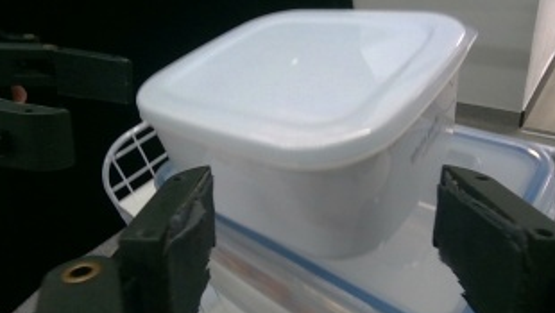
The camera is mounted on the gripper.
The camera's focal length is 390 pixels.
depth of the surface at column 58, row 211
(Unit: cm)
It's about 103.3 cm away.
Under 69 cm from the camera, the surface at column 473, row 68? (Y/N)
N
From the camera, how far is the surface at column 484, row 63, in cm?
That's 153.0 cm.
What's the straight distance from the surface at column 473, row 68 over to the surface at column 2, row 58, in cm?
approx 169.2 cm
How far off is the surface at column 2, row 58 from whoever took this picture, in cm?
19.7 cm.
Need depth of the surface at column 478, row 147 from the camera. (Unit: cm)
About 19.8 cm from the camera.
